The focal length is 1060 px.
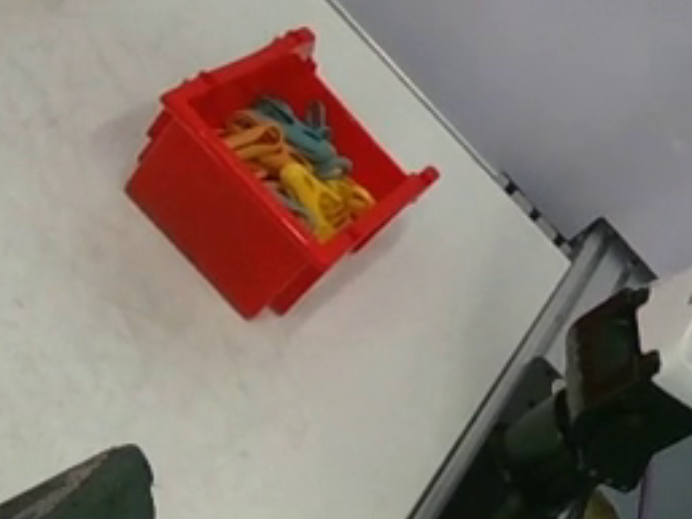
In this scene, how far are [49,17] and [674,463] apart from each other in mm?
522

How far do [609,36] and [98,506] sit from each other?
0.749 metres

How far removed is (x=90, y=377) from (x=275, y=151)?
168 mm

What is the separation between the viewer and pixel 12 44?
61.9 cm

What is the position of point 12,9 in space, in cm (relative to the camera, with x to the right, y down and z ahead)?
(-18.6, -14.0, 63.6)

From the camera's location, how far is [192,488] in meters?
0.521

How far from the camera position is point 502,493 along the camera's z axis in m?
0.620

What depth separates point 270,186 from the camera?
1.965 feet

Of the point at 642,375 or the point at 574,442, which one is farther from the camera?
the point at 574,442

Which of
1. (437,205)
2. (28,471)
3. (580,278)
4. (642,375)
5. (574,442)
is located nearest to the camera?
(28,471)

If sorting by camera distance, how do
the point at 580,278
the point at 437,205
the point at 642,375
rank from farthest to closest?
the point at 580,278 > the point at 437,205 > the point at 642,375

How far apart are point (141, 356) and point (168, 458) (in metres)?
0.057

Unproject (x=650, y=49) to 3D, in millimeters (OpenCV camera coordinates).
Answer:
(233, -160, 802)

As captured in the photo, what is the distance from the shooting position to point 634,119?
2.725ft

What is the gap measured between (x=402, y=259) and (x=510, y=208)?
150mm

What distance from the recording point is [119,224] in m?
0.589

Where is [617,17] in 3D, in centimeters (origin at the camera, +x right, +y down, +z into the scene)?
(20.7, -18.4, 80.4)

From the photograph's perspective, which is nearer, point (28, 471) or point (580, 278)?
point (28, 471)

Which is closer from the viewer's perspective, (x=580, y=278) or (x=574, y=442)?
(x=574, y=442)

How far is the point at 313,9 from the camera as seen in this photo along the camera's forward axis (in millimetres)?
817

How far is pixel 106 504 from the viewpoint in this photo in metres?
0.133

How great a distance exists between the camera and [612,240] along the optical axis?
0.888m

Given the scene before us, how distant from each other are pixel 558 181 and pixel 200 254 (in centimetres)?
39.0
